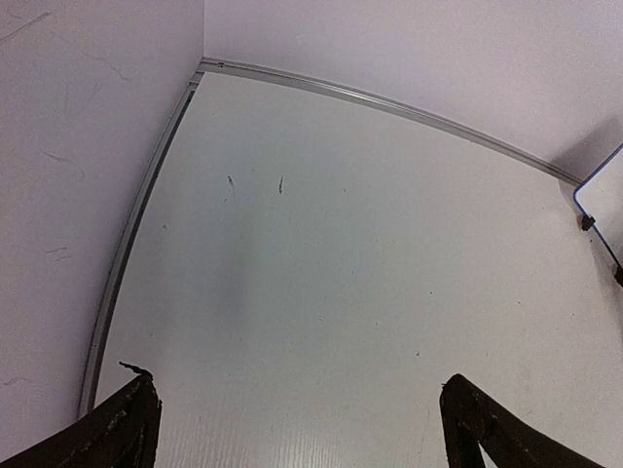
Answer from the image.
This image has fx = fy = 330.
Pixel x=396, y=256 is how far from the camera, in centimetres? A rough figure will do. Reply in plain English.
In camera coordinates, pixel x=396, y=256 has a depth of 40 centimetres.
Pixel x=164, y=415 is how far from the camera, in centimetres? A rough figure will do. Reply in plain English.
In camera coordinates, pixel x=164, y=415 has a depth of 27 centimetres.
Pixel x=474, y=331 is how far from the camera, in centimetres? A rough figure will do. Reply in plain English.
In camera coordinates, pixel x=474, y=331 has a depth of 38 centimetres.
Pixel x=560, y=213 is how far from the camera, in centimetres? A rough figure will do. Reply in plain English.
In camera coordinates, pixel x=560, y=213 has a depth of 53 centimetres.
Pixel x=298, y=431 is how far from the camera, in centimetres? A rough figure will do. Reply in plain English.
In camera coordinates, pixel x=298, y=431 has a depth of 29 centimetres.
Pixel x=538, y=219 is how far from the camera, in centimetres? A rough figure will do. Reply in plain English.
In camera coordinates, pixel x=538, y=219 has a depth of 50 centimetres.
